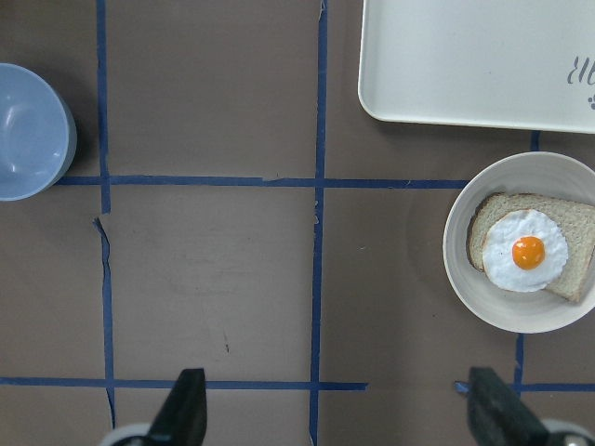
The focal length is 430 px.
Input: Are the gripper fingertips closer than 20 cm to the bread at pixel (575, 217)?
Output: no
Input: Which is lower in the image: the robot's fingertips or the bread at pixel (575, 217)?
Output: the robot's fingertips
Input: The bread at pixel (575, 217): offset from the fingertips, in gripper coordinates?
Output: right: 29.0 cm, up: 3.1 cm, forward: 31.6 cm
